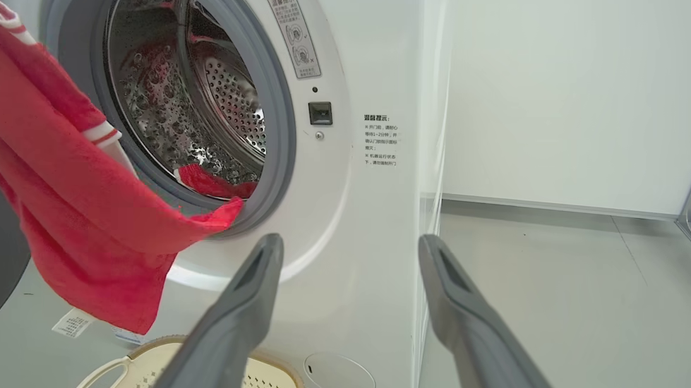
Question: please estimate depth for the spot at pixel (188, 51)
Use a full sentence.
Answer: Measured from the camera, the spot at pixel (188, 51) is 74.3 cm away.

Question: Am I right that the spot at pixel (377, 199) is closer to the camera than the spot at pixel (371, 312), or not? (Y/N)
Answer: Y

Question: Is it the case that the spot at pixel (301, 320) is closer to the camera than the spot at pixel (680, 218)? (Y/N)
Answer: Y

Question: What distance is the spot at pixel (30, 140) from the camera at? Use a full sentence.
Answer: The distance between the lens and the spot at pixel (30, 140) is 21.8 cm.

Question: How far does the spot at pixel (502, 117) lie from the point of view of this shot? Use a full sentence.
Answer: The spot at pixel (502, 117) appears at a camera distance of 81.7 cm.

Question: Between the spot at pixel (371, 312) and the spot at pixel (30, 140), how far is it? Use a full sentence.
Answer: The vector from the spot at pixel (30, 140) to the spot at pixel (371, 312) has a length of 34.4 cm.

